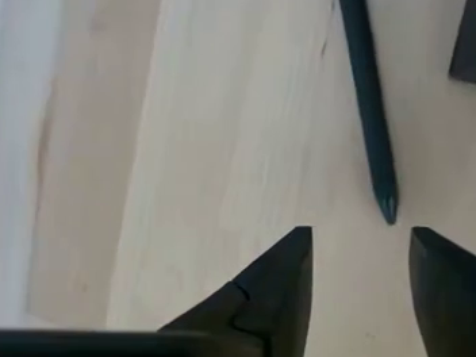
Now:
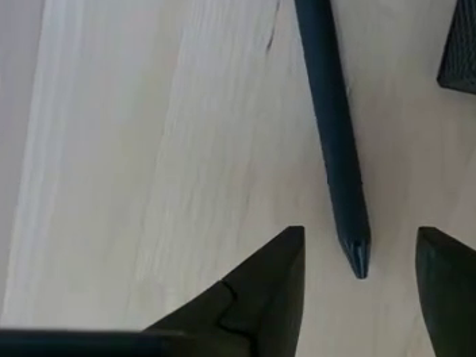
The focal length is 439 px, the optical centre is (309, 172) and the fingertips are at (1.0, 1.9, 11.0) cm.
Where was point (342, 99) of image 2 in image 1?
[377, 89]
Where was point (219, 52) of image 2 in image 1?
[285, 56]
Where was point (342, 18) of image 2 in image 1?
[377, 28]
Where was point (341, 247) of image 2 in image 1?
[375, 202]
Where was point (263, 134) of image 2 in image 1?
[317, 118]
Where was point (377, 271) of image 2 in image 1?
[404, 220]
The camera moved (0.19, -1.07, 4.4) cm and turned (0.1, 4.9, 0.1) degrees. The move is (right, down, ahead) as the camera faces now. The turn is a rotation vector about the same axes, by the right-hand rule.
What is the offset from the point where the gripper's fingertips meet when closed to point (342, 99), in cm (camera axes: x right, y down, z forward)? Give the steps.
Same point in image 1: (377, 89)
Lens distortion: small
Corrected for the turn = (377, 89) rotated by (-0.1, -4.9, -0.1) degrees = (339, 90)
Shift in y = 90 - 99 = -9 px, too small to triangulate
Depth ≈ 12.7 cm
Right of the camera = (x - centre x) · depth / focal length = (342 - 309) · 12.7 / 439 = 1.0 cm
Down from the camera = (y - centre y) · depth / focal length = (99 - 172) · 12.7 / 439 = -2.1 cm
From the fingertips = (right, down, depth) - fingertips = (1.0, -2.1, 12.7) - (1.0, 1.9, 11.0) = (0.0, -4.0, 1.7) cm
If I closed now, would that point be between the fingertips? no
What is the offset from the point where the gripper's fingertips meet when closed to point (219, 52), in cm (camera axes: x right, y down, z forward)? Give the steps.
Same point in image 1: (285, 56)
Lens distortion: small
Corrected for the turn = (285, 56) rotated by (-0.1, -4.9, -0.1) degrees = (247, 56)
Shift in x = 247 - 219 = 28 px
Pixels from centre = 247 - 309 = -62 px
Depth = (focal length · move right - pixels from centre · move ahead) / shift = (439 · 0.19 - (-62) · 4.4) / 28 = (83.41 - (-272.8)) / 28 = 356.21 / 28 = 12.7 cm
Right of the camera = (x - centre x) · depth / focal length = (219 - 309) · 12.7 / 439 = -2.6 cm
Down from the camera = (y - centre y) · depth / focal length = (52 - 172) · 12.7 / 439 = -3.5 cm
From the fingertips = (right, down, depth) - fingertips = (-2.6, -3.5, 12.7) - (1.0, 1.9, 11.0) = (-3.6, -5.4, 1.7) cm
If I closed now, would that point be between the fingertips? no
